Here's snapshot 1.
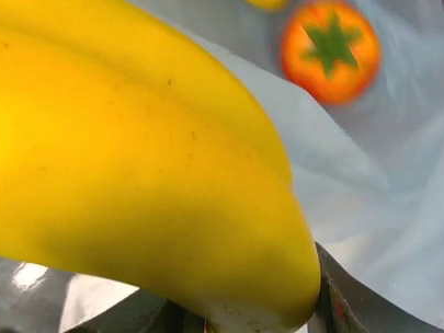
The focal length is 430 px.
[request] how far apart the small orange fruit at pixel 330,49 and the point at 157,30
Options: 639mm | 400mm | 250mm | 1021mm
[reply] 250mm
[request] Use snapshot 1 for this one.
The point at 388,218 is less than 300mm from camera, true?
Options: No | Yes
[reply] No
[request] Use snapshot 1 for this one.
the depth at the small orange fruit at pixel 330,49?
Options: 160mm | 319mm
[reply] 319mm
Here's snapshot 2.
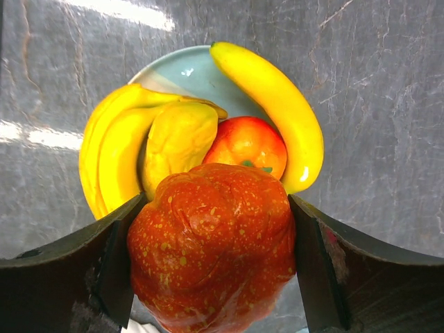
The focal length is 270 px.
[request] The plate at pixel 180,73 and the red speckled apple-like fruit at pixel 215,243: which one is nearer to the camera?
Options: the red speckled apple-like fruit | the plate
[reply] the red speckled apple-like fruit
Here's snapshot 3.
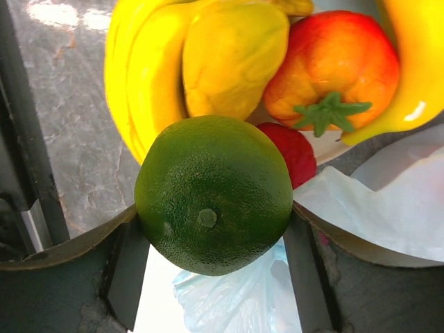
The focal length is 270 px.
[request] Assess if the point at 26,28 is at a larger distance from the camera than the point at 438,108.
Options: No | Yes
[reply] Yes
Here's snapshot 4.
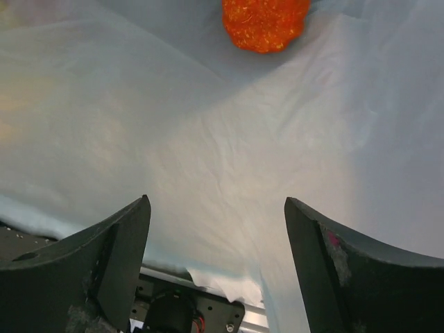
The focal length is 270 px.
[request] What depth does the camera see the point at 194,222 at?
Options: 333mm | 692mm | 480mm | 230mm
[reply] 333mm
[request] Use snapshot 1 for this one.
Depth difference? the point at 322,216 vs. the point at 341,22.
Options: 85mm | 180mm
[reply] 85mm
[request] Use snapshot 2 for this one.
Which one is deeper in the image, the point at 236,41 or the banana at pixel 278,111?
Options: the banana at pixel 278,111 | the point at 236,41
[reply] the point at 236,41
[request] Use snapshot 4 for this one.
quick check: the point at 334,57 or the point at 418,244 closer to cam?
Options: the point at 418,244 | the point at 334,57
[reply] the point at 334,57
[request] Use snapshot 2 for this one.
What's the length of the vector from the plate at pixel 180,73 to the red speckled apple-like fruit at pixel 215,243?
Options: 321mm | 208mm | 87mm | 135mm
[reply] 208mm
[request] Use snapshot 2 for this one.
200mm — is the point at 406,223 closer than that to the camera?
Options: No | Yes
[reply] No
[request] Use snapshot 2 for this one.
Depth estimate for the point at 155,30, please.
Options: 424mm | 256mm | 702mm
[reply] 256mm
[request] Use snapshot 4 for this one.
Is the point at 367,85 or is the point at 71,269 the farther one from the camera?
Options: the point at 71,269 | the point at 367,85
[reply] the point at 367,85
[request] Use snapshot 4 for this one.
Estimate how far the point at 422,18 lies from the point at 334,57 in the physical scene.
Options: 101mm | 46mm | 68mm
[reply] 101mm
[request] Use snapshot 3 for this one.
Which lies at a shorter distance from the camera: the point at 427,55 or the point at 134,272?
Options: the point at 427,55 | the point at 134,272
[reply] the point at 134,272
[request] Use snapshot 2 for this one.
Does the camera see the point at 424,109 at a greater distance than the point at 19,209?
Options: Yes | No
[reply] Yes
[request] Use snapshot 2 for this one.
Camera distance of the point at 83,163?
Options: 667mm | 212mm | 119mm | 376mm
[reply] 212mm
